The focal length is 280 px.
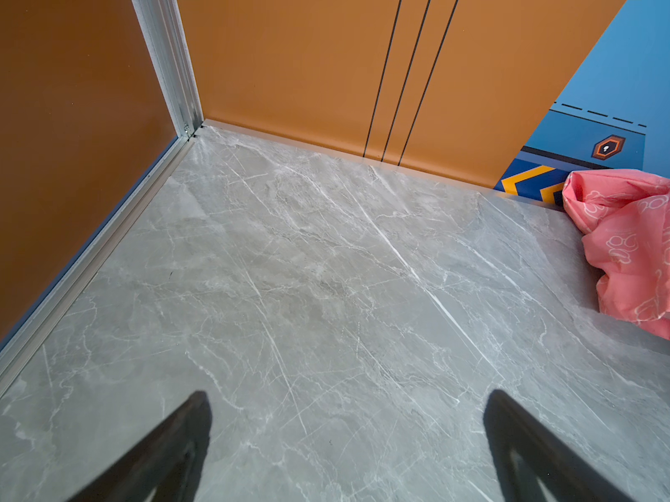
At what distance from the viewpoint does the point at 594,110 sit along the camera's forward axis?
0.423 meters

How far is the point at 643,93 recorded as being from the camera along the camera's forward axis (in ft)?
1.292

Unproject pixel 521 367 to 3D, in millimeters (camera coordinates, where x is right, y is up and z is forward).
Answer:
(235, -136, 340)

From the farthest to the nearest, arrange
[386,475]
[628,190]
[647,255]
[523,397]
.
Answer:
[628,190]
[647,255]
[523,397]
[386,475]

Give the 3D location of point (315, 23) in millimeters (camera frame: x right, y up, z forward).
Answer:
(-27, 315, 414)

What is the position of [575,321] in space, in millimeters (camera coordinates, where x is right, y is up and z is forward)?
(348, -96, 386)

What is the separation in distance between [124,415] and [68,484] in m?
0.051

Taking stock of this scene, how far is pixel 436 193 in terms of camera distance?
19.83 inches

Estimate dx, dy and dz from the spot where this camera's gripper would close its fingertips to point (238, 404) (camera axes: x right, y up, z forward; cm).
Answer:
(-10.0, -9.3, 19.3)

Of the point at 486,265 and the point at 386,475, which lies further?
the point at 486,265

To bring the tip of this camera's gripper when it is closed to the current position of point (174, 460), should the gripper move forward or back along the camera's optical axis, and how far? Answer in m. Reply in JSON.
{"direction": "back", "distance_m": 0.017}

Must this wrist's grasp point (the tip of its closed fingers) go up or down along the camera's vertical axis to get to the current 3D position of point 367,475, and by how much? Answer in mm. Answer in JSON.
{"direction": "down", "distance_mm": 148}

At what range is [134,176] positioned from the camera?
18.71 inches

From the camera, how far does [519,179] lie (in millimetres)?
539

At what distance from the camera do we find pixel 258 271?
1.219 ft

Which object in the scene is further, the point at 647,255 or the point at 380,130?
the point at 380,130

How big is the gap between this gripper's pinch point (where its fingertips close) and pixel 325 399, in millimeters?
225

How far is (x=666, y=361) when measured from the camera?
1.204ft

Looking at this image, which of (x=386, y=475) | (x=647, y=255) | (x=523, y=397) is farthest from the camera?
(x=647, y=255)

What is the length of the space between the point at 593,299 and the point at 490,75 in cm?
36.1

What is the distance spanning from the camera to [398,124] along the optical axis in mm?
504

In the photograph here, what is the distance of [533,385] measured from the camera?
329mm

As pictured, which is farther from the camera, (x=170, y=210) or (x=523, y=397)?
(x=170, y=210)

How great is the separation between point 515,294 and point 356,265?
0.239 meters

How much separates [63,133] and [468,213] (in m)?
0.578

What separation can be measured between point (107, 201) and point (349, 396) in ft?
1.412

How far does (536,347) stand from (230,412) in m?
0.377
